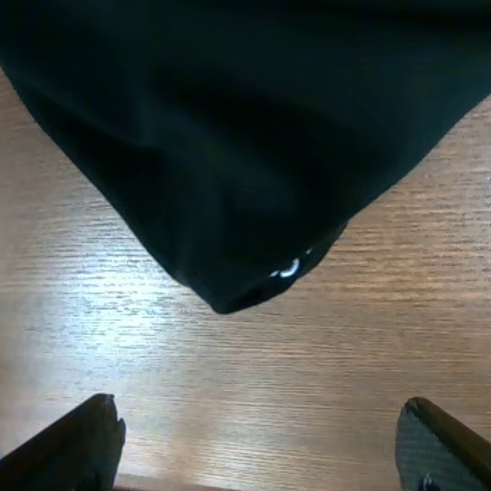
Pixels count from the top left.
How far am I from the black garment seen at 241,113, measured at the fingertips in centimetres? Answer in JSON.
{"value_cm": 7.3}
